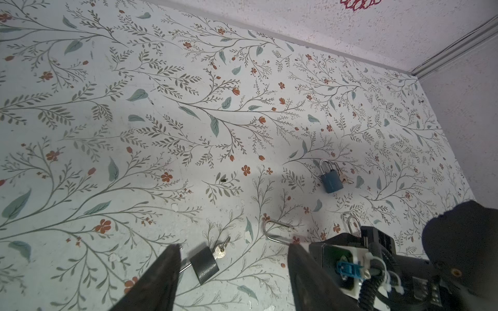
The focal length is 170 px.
When the wrist drifts right in the image from above the black lock @ (206, 265), is it going toward or away from the blue lock @ (331, 181)?
Answer:
toward
Pulled directly away from the camera, would the black lock @ (206, 265) lead the way ahead of the blue lock @ (331, 181)?
Answer:
no
If the blue lock @ (331, 181) were pushed directly toward the centre of the photo, which way would it move in the image, left or right?
Answer:
left
Sorting items by how far they are from the camera, farthest first, does the black lock @ (206, 265) come after the blue lock @ (331, 181)?
Answer:
yes
